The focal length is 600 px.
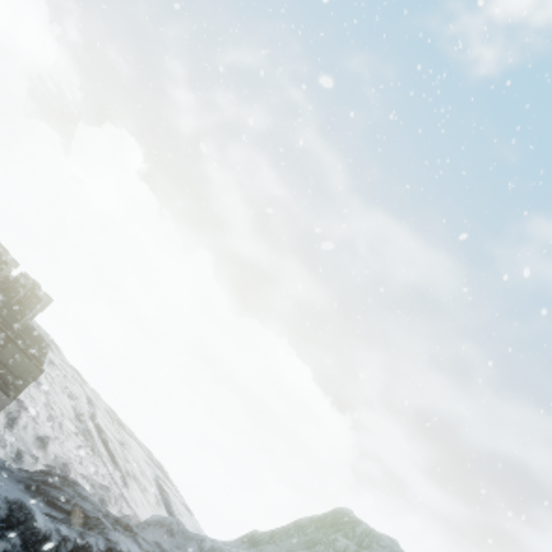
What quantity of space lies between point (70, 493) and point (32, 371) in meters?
5.85

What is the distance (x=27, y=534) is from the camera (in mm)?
12322

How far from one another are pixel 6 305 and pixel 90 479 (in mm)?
12226

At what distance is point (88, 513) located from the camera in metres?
19.2

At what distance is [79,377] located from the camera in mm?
57039

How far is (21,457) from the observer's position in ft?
73.7

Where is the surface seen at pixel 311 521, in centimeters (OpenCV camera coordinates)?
(181, 1537, 3860)

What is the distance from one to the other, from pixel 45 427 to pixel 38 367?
9178 mm

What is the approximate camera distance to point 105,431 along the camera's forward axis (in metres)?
48.9

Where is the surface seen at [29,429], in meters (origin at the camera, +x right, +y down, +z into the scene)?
(-11.70, 7.27, 26.41)

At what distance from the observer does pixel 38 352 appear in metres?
24.4

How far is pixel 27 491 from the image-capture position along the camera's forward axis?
18.4 m

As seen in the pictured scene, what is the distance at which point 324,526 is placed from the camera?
3786 centimetres

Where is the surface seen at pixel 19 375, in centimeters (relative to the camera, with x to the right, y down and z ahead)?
(-1081, 419, 2345)

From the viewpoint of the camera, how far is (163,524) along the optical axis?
111ft
